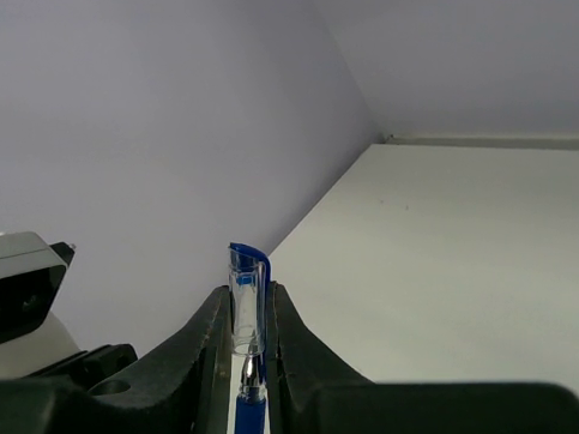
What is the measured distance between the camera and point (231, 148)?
725mm

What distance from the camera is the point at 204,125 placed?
27.33 inches

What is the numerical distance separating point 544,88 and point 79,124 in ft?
1.964

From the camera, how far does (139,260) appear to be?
2.211ft

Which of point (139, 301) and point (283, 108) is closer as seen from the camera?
point (139, 301)

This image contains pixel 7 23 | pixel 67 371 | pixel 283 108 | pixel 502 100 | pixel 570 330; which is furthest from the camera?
pixel 283 108

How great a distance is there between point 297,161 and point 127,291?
34.2 centimetres

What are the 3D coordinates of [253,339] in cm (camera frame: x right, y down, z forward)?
(-1.1, 3.8, 14.4)

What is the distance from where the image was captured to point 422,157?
758 millimetres

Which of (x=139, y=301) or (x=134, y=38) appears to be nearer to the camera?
(x=134, y=38)

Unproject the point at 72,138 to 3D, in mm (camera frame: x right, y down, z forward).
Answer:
(-279, -101, 598)

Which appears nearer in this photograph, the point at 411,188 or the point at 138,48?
the point at 138,48

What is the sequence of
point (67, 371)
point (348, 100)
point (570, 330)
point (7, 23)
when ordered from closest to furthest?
point (67, 371) < point (570, 330) < point (7, 23) < point (348, 100)

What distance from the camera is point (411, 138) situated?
2.825ft

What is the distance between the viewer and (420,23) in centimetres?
68.9

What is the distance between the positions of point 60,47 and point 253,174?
32.1 cm

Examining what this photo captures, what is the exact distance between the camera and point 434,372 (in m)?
0.460

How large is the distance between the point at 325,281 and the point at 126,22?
429 mm

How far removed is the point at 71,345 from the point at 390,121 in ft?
2.492

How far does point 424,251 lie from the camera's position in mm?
593

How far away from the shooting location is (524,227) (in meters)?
0.544

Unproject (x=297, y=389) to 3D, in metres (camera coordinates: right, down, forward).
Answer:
(0.001, 0.026, 0.070)

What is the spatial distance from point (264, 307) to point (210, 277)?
24.15 inches
